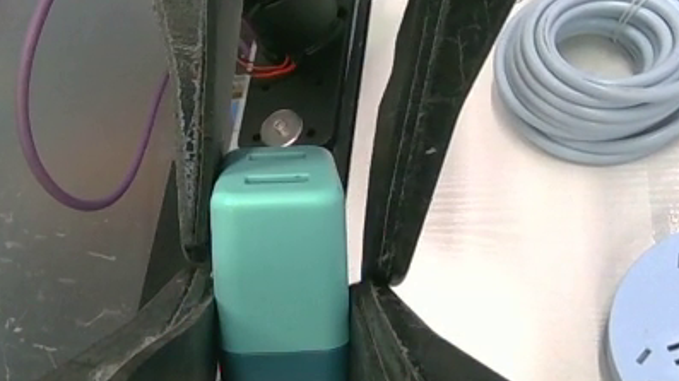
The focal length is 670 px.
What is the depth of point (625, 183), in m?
0.355
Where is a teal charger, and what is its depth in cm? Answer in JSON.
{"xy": [276, 204], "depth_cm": 12.3}
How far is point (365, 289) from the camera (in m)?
0.126
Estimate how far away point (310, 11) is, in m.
0.438
